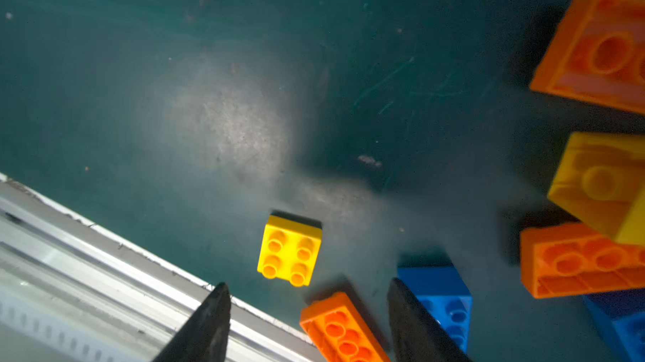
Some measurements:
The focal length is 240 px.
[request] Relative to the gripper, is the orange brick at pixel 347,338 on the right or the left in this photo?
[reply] right
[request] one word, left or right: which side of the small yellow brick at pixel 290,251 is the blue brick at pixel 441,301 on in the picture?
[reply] right
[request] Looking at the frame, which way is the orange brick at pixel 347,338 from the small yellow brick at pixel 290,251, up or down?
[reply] down
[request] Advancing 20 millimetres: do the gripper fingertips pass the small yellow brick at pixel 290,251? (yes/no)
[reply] no
